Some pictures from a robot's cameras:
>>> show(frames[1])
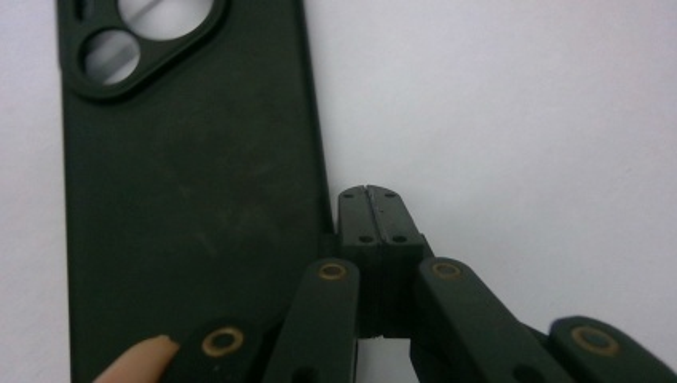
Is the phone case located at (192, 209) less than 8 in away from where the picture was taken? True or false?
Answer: true
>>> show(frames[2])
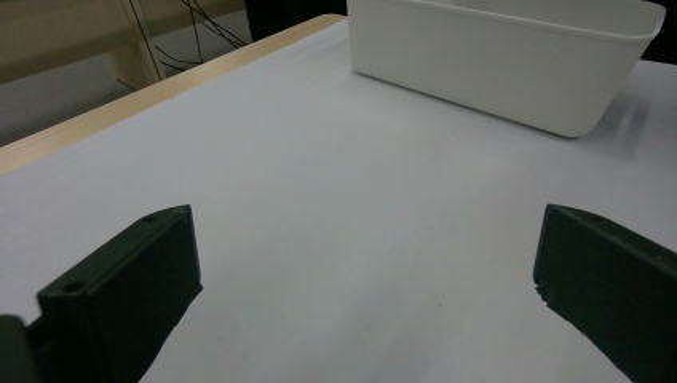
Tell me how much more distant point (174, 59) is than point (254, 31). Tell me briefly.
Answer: Point (174, 59) is farther by 18.9 in.
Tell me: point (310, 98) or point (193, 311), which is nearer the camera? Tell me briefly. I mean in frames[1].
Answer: Point (193, 311), I think.
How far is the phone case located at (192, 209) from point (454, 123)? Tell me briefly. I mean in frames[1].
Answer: They're about 3.7 in apart.
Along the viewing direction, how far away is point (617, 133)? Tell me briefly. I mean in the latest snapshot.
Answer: It's roughly 13.0 in from the lens.
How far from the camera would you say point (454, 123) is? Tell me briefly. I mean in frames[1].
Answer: Point (454, 123) sits about 4.7 in away.
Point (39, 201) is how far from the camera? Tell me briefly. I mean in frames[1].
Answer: The depth is 4.4 in.
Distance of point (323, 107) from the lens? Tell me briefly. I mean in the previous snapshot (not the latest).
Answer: It's about 4.7 in away.
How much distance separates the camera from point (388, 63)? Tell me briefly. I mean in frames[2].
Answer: 15.0 in.
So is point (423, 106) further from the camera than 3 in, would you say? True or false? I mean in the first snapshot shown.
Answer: true
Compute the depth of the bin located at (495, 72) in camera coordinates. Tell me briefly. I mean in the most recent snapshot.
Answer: Around 12.5 in.
